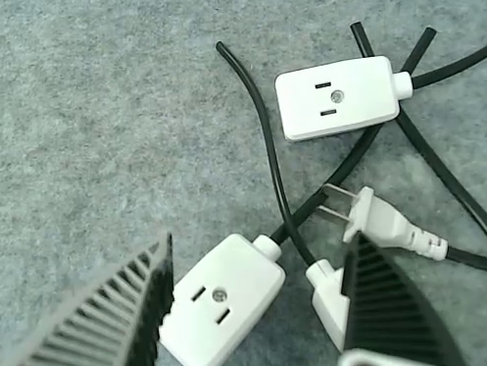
Prompt: Longest side of the white outlet socket — how long, in centimetres? Spell it out.
Response: six centimetres

Prompt: 5.3 centimetres wide hole, the white outlet socket pass or not
Response: yes

Prompt: what depth is the white outlet socket at
In centimetres, please. Spell it out.
Response: sixteen centimetres

